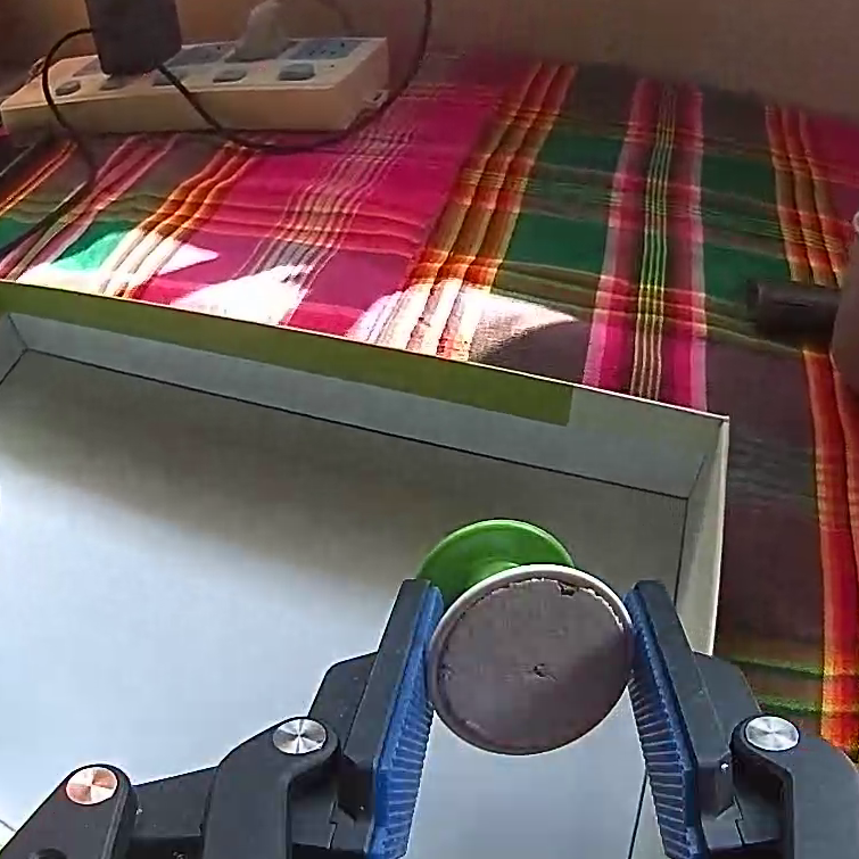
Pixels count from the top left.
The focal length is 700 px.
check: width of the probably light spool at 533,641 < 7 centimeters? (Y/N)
Y.
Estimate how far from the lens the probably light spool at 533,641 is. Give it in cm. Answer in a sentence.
The camera's distance to the probably light spool at 533,641 comes out to 10.3 centimeters.
